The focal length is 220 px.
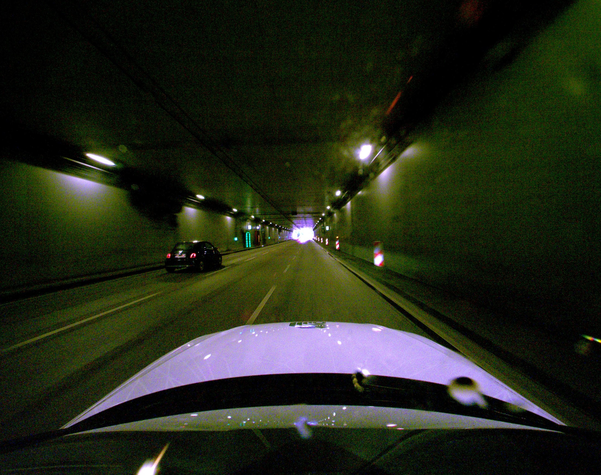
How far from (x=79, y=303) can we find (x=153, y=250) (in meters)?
8.27

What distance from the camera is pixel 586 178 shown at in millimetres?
2671

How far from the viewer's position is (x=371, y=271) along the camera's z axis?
9.00m

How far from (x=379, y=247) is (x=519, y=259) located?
6.23 metres

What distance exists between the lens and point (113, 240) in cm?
1059

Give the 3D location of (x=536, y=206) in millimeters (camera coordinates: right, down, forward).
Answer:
(3363, -422, 3263)

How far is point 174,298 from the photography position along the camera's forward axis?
5.89 metres

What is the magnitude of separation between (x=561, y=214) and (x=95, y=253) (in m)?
14.1

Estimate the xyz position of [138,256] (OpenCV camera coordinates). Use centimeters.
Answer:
(-893, 110, 1208)

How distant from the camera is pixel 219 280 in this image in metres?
8.28

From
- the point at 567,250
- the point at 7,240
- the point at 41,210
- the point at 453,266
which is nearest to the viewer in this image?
the point at 567,250

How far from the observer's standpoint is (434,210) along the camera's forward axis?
587 cm

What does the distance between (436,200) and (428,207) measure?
0.40 m

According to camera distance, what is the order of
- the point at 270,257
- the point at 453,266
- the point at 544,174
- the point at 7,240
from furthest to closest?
1. the point at 270,257
2. the point at 7,240
3. the point at 453,266
4. the point at 544,174

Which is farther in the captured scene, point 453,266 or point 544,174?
point 453,266

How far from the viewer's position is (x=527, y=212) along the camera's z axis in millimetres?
3399

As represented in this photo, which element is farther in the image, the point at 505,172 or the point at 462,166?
the point at 462,166

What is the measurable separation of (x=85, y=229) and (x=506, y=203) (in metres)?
13.6

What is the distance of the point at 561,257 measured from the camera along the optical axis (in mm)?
2966

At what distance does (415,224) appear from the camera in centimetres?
694

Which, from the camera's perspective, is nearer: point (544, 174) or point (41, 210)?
point (544, 174)

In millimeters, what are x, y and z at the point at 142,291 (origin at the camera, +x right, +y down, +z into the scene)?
(-4869, 1654, 6771)

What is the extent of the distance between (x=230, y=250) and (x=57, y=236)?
18.1 m
